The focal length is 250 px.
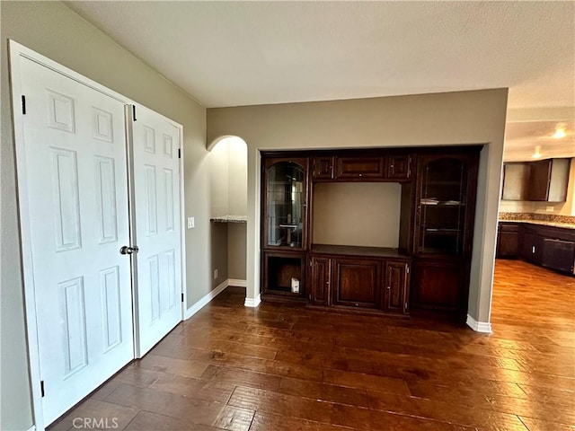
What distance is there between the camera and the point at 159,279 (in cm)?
250

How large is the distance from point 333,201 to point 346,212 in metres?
0.24

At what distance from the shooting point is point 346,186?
3.63 m

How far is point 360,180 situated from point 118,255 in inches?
103

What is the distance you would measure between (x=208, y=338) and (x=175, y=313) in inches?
20.5

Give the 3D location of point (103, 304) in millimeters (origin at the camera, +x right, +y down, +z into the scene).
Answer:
(-1391, 677, 1926)

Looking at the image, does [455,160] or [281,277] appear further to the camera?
[281,277]

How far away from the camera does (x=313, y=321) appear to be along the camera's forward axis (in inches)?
118

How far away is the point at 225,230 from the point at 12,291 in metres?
2.69

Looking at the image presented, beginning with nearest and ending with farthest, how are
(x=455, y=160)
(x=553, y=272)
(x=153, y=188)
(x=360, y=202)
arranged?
(x=153, y=188) < (x=455, y=160) < (x=360, y=202) < (x=553, y=272)

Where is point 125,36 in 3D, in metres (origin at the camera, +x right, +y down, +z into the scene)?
(-1.20, -1.33, 1.88)

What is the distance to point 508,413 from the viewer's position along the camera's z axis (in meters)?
1.70

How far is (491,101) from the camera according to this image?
2.65 meters

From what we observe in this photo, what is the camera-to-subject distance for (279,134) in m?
3.15

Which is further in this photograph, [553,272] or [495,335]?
[553,272]

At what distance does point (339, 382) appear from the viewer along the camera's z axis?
6.53ft

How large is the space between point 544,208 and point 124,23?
8.88 m

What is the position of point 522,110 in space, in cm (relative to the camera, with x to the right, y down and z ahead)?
(298, -133, 322)

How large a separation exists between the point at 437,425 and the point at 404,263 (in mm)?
1679

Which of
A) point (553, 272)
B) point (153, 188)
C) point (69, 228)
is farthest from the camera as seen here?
point (553, 272)

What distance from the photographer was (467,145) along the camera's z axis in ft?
9.18

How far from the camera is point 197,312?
3168mm

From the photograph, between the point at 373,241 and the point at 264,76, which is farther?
the point at 373,241
